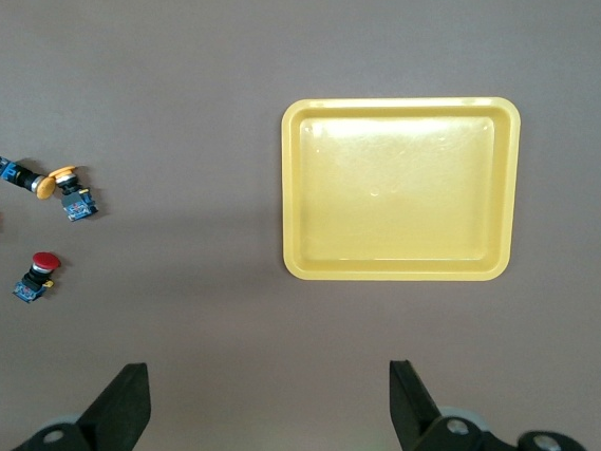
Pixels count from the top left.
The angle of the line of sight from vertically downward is 11 deg.
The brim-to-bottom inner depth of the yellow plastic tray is 23 mm.
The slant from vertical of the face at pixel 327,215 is 90 deg.
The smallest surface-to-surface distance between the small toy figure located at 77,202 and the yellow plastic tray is 286 mm.
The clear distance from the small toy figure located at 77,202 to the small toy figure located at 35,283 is 76 mm.
